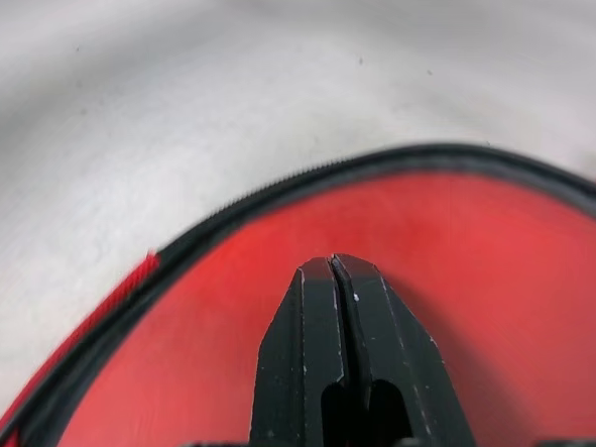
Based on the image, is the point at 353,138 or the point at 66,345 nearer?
the point at 66,345

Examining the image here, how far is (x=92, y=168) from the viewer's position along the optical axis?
0.153 metres

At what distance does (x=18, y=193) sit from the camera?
0.148m

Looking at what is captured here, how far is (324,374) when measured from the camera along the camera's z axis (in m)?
0.062

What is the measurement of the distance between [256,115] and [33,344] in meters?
0.113

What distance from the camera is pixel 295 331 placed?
0.070 m

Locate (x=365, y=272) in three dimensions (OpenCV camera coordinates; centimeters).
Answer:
(1.4, 1.0, 8.1)

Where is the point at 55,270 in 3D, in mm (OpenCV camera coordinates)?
(-80, 16, 127)

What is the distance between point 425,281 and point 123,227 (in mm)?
100

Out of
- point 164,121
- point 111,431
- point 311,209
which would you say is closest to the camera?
point 111,431

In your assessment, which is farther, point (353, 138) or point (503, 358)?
point (353, 138)

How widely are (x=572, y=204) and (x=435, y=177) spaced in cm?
3.9

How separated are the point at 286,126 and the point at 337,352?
112mm

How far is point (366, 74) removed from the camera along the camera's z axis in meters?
0.176

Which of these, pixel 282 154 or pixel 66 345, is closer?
pixel 66 345

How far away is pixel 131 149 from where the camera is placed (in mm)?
157

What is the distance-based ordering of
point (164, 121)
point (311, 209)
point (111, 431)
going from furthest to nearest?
point (164, 121) → point (311, 209) → point (111, 431)

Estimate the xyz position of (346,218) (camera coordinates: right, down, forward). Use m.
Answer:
(0.014, -0.001, 0.116)

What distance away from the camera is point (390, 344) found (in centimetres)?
6.4

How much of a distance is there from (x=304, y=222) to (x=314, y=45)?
0.114m

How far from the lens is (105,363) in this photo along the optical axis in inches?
3.72

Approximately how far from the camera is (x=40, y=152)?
0.160 m

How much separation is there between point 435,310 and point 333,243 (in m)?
0.031
